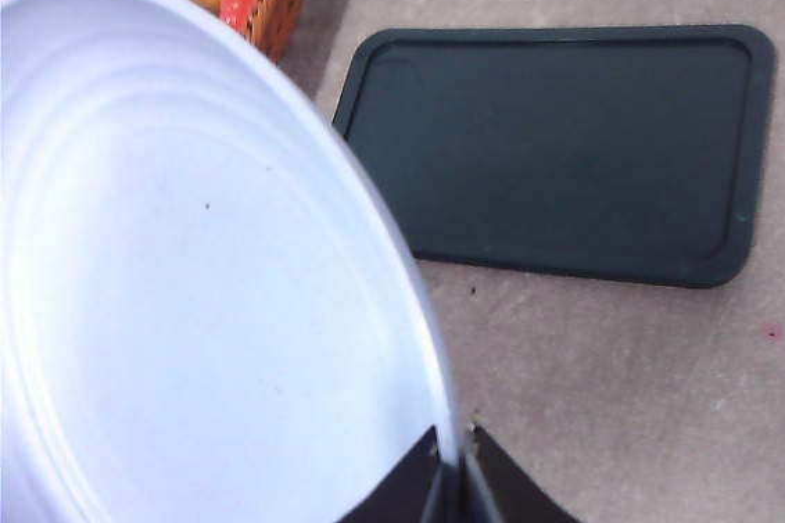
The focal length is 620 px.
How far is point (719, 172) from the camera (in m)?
0.34
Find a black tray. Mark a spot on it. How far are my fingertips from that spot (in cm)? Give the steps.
Where the fingertips would meet: pixel (459, 471), depth ≈ 12.3 cm
Black tray: pixel (590, 153), depth ≈ 36.9 cm
Ahead = object depth − fingertip depth = 36.9 − 12.3 = 24.6 cm
Right of the fingertips ≈ 7.9 cm
Down from the fingertips ≈ -12.9 cm
Distance = √(ahead² + right² + down²) = √(24.6² + 7.9² + (-12.9)²) = 28.9 cm
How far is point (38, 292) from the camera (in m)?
0.19
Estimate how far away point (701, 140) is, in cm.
35.2
